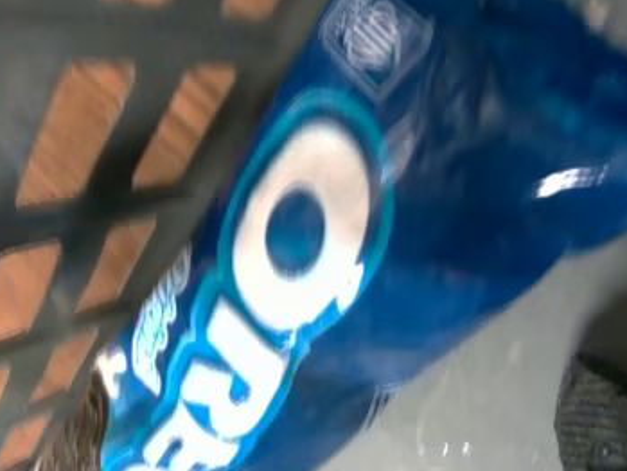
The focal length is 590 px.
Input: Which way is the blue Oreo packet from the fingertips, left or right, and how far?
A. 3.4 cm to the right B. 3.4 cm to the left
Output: A. 3.4 cm to the right
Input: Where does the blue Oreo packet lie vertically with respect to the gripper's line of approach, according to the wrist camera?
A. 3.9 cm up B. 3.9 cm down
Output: A. 3.9 cm up
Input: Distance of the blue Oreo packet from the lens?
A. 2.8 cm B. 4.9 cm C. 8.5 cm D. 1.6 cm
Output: C. 8.5 cm
